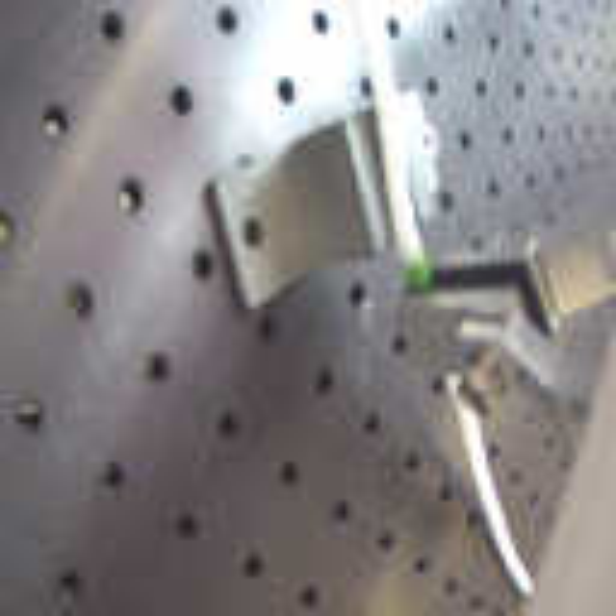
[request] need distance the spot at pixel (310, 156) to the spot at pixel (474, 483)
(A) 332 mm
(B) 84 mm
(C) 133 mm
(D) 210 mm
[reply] (C) 133 mm
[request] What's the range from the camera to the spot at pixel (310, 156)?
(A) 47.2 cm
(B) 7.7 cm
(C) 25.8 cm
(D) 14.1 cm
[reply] (D) 14.1 cm
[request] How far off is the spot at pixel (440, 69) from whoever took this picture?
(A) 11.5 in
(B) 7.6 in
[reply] (B) 7.6 in
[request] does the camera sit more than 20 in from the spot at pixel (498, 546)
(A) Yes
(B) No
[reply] (B) No
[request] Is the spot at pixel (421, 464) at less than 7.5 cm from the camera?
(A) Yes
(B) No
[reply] (B) No
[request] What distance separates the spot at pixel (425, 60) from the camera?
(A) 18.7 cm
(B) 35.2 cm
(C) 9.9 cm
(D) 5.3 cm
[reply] (A) 18.7 cm
